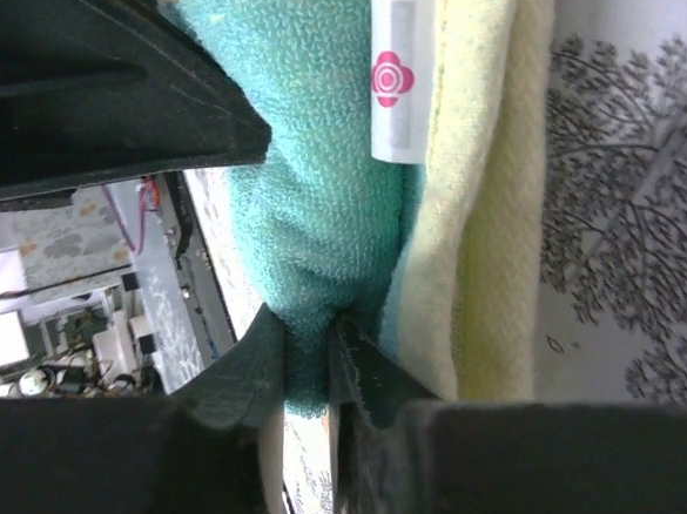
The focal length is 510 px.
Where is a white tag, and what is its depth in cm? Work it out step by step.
Position in the image: (403, 2)
Edge pixels: (371, 73), (432, 73)
Apparent span = 432 - 371 = 61 px
Physical span ≈ 1.1 cm
Depth = focal length * physical span / apparent span = 510 * 1.1 / 61 = 9.2 cm
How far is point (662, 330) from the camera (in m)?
0.083
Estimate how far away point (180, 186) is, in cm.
37.8
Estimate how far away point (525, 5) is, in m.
0.082
